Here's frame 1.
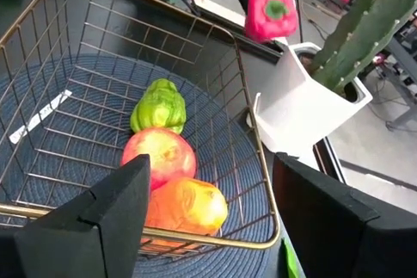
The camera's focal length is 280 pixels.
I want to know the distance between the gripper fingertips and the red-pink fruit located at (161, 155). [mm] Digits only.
160
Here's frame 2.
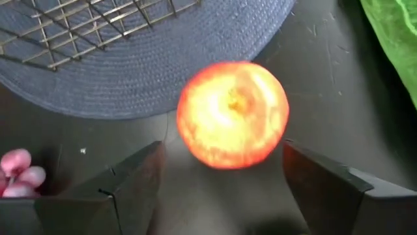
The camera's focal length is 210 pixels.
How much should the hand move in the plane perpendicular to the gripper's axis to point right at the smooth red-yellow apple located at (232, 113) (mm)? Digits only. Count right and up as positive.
+4, +15
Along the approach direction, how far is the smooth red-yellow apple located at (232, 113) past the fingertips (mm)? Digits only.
18
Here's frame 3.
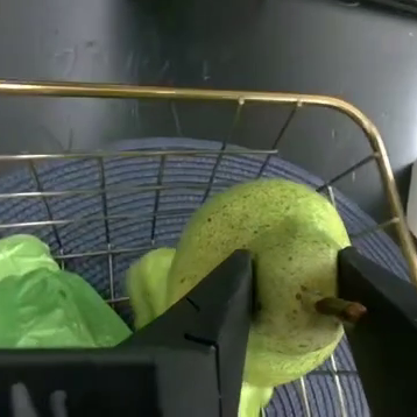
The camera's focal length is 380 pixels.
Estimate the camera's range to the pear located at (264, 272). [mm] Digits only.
99
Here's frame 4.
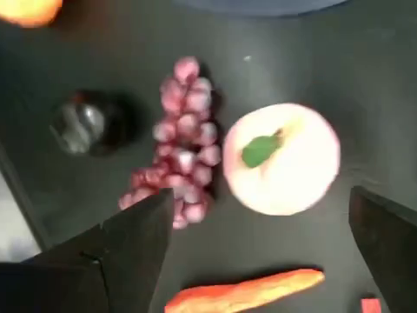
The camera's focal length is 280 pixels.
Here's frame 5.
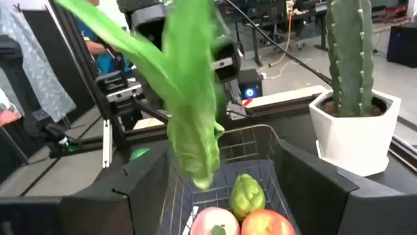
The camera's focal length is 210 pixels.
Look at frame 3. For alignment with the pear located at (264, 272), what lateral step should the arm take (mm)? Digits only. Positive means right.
-11
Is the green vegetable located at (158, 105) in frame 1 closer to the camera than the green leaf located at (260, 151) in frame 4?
no
